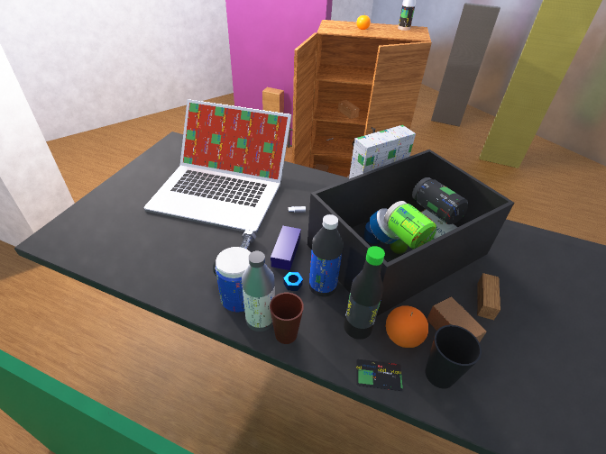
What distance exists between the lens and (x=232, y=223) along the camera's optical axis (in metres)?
1.034

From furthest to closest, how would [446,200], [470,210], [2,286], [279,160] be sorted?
[2,286], [279,160], [470,210], [446,200]

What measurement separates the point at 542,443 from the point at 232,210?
2.747 ft

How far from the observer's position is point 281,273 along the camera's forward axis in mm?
931

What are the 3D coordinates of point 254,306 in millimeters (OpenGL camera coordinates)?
(-94, -155, -753)

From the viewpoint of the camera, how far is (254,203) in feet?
3.614

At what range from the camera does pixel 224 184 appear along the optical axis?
45.71 inches

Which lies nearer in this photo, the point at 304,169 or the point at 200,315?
the point at 200,315

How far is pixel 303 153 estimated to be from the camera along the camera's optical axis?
2176 mm

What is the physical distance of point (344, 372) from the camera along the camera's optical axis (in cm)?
75.5

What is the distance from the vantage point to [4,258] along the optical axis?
1914mm

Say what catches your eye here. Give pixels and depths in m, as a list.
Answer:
- block [488, 296]: 0.858 m
- laptop [225, 167]: 1.198 m
- cup [286, 310]: 0.794 m

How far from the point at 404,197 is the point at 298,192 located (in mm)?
306

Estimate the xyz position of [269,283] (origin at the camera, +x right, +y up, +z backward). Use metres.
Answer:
(-0.064, -0.105, -0.725)

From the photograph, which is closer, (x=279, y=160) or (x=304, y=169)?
(x=279, y=160)

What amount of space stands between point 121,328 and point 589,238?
2.456 metres

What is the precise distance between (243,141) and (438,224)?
61.0cm

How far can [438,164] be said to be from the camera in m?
1.027
